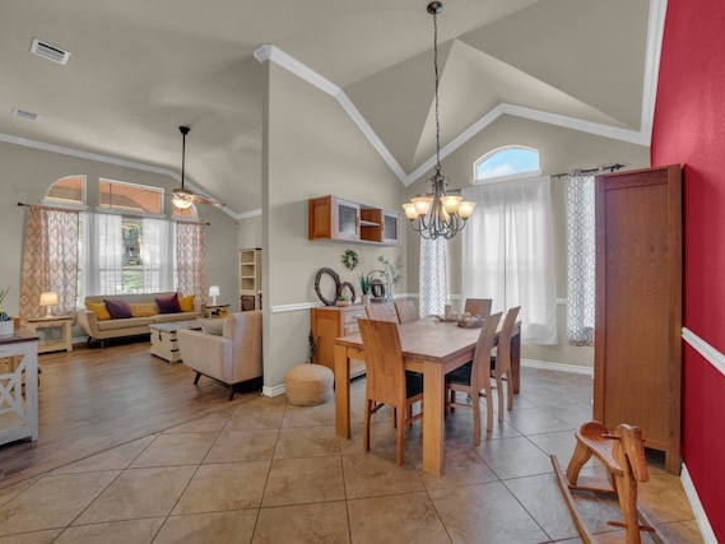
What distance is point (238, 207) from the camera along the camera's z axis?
8078 millimetres

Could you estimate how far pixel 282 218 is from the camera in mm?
3774

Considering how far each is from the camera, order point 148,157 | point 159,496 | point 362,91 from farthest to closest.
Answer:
1. point 148,157
2. point 362,91
3. point 159,496

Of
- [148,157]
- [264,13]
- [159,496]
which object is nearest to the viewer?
[159,496]

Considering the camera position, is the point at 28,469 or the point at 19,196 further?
the point at 19,196

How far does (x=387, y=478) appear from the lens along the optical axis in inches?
85.3

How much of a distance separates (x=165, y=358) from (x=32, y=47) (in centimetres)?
381

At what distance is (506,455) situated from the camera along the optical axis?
240 cm

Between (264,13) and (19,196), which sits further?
(19,196)

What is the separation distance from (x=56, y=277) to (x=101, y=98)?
11.1ft

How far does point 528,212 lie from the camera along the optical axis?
4.58 m

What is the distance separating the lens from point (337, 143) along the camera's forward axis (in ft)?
14.8

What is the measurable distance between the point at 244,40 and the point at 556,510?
14.4 feet

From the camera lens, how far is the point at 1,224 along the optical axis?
18.3 ft

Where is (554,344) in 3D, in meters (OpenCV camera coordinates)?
(2.52, 0.95, 4.44)

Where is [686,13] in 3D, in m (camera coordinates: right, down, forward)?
(1.91, -1.52, 1.98)

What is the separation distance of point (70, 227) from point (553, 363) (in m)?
8.02

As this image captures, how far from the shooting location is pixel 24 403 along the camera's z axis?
9.31ft

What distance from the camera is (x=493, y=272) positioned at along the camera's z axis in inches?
192

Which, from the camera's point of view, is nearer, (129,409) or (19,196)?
(129,409)

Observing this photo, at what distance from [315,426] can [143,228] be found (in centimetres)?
624

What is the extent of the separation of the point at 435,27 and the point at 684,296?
121 inches

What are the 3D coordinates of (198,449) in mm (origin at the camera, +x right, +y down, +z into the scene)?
(-1192, 1291, 2579)
